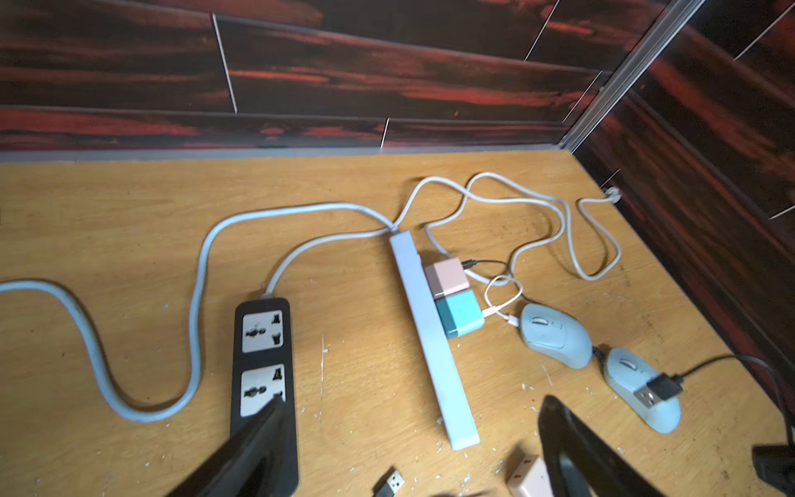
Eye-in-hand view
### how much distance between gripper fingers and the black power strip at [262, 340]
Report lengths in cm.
Approx. 21.0 centimetres

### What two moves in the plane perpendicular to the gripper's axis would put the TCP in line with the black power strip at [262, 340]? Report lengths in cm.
Left 13.3 centimetres, then down 9.5 centimetres

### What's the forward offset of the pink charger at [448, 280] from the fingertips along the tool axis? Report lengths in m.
Approx. 0.208 metres

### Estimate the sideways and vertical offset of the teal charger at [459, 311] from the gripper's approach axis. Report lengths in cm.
Right 5.7 centimetres, then down 10.2 centimetres

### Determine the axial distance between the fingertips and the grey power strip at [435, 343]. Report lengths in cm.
Approx. 15.4 centimetres

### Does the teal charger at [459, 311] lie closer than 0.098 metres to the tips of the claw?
No

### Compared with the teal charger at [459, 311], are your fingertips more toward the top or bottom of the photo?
Bottom

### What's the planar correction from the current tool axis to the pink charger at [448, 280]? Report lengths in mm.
Right 47 millimetres, then down 83 millimetres

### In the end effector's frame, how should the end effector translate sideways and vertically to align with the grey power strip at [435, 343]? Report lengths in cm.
Right 2.9 centimetres, then down 12.1 centimetres

